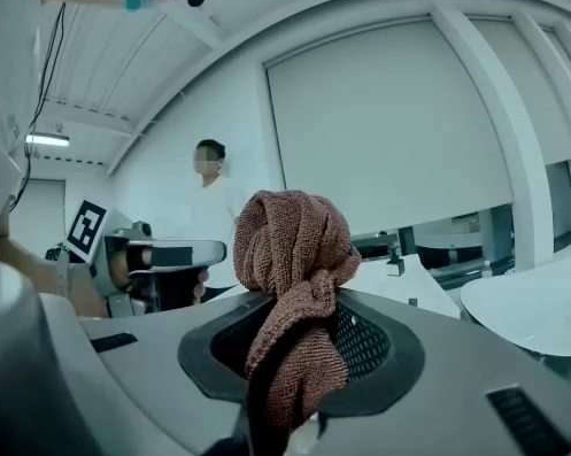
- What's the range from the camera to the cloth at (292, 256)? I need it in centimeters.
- 8.8 cm
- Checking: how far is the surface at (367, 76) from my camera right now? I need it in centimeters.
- 86.2 cm
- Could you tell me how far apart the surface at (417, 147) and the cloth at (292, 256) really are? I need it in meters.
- 1.170 m
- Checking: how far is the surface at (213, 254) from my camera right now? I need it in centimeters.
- 19.0 cm
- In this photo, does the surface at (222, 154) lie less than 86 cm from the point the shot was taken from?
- no
